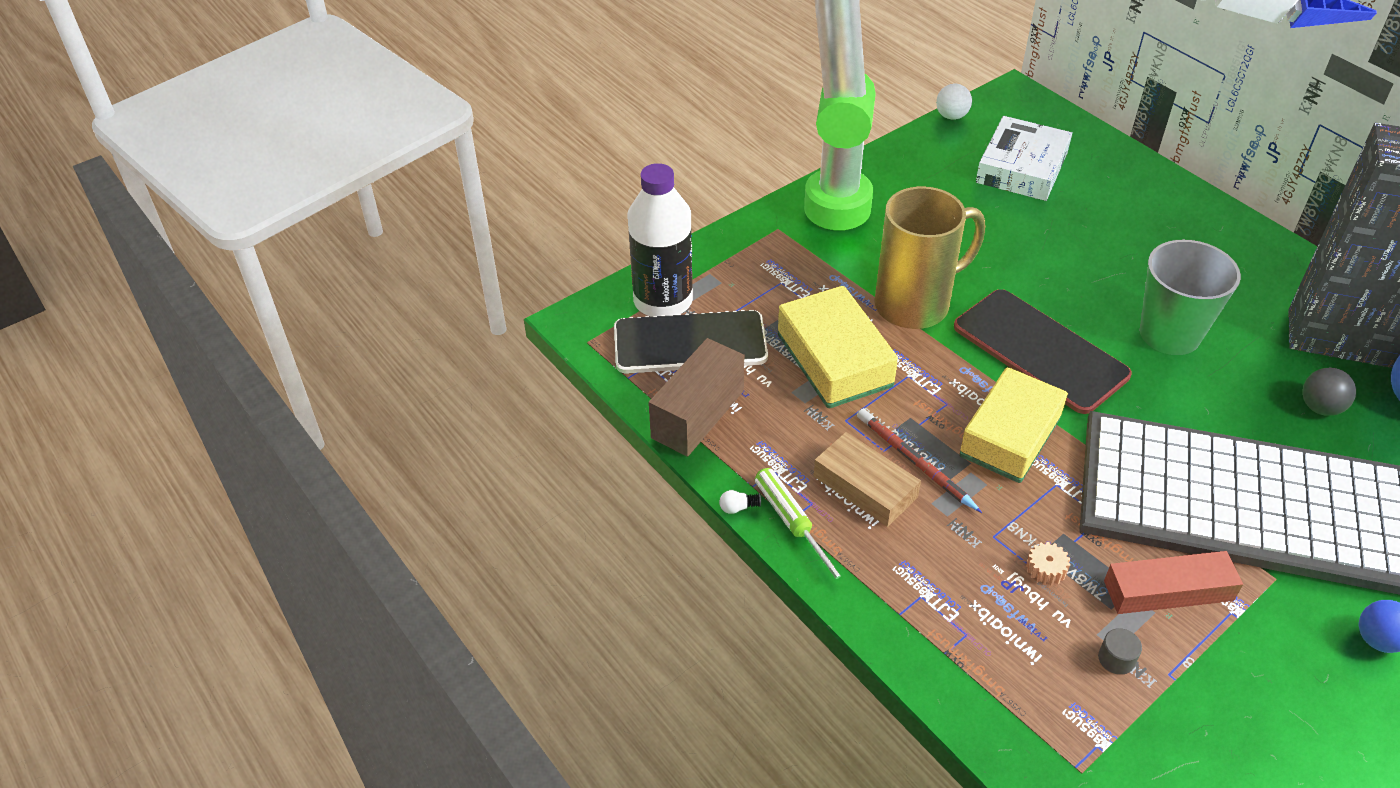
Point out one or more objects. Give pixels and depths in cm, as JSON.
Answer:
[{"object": "phone", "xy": [1043, 349], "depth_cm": 117.8}, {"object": "block", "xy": [867, 478], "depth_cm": 105.5}]

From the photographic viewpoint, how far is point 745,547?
41.11 inches

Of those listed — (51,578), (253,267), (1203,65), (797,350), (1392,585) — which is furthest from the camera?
(51,578)

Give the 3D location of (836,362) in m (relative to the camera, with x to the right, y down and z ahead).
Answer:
(0.122, -0.028, 1.125)

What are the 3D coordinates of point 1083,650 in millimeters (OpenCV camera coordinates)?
(296, 198, 968)

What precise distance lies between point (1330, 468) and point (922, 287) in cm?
38.0

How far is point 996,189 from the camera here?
4.438 feet

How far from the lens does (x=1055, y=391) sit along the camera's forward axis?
110.1cm

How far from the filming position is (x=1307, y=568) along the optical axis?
3.286ft

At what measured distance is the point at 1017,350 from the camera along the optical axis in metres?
1.177

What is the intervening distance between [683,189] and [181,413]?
1022mm

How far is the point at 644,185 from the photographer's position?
112.8 cm

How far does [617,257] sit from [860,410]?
4.258ft

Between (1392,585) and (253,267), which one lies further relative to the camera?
(253,267)

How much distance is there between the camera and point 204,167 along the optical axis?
1808 mm

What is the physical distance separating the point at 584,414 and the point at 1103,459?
115.2 centimetres

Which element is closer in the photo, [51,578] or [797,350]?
[797,350]

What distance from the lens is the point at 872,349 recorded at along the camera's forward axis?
1.135 m
